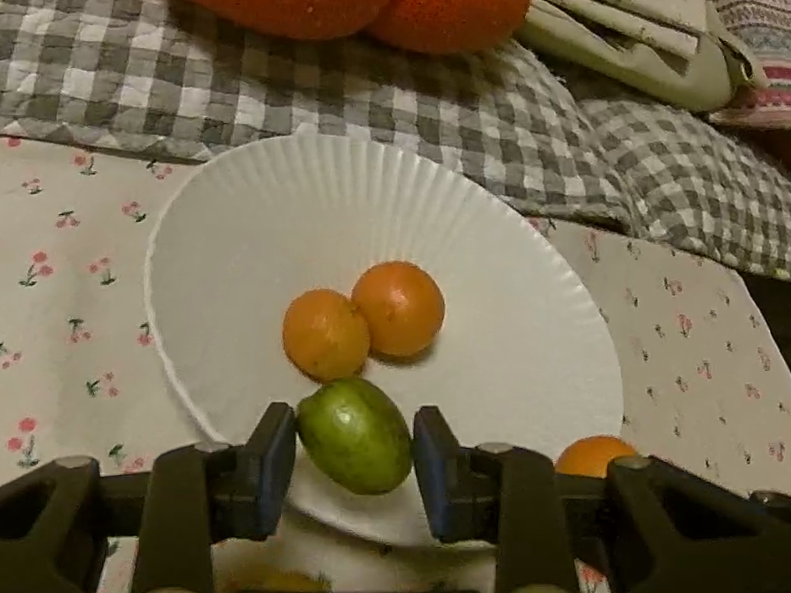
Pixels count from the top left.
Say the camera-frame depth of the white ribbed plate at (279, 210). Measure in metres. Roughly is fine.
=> 0.29 m
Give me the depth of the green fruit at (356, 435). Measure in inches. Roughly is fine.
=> 6 in
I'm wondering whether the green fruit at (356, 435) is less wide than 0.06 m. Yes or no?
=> Yes
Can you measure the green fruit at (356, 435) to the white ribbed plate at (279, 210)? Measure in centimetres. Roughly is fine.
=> 16 cm
